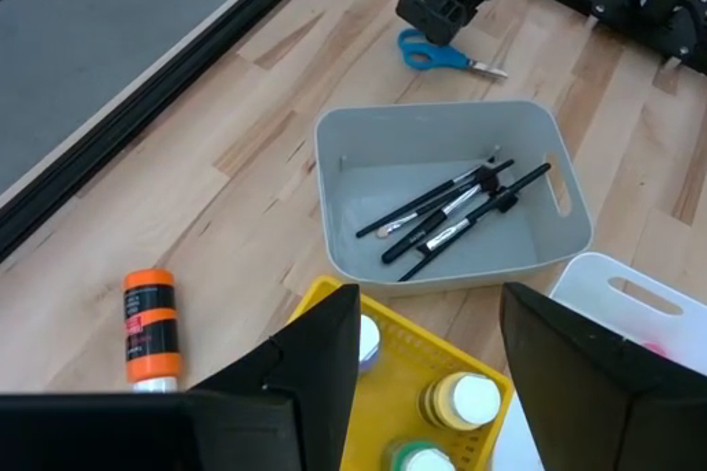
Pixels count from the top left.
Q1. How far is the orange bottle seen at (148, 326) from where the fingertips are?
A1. 27.2 cm

